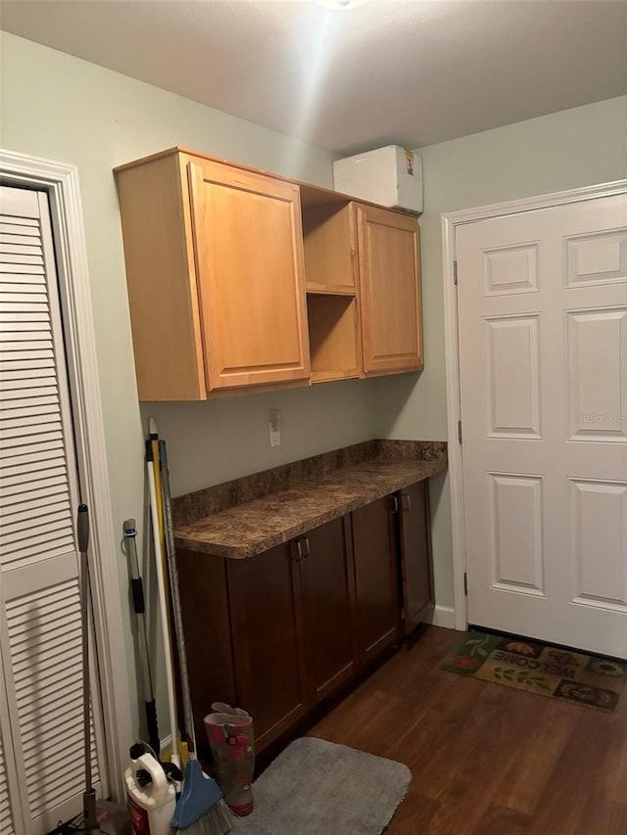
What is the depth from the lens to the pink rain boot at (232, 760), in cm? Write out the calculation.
Edge pixels: (223, 702), (248, 815)
Real size across the view ≈ 38.3 cm
Apparent size = √((248 - 223)² + (815 - 702)²) = 116 px
Focal length ≈ 630 px
Distance = focal length · real size / apparent size = 630 · 38.3 / 116 = 208.0 cm
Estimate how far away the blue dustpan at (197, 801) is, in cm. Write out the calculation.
Edge pixels: (197, 760), (197, 834)
Real size across the view ≈ 23.1 cm
Apparent size = 834 - 760 = 74 px
Distance = focal length · real size / apparent size = 630 · 23.1 / 74 = 196.7 cm
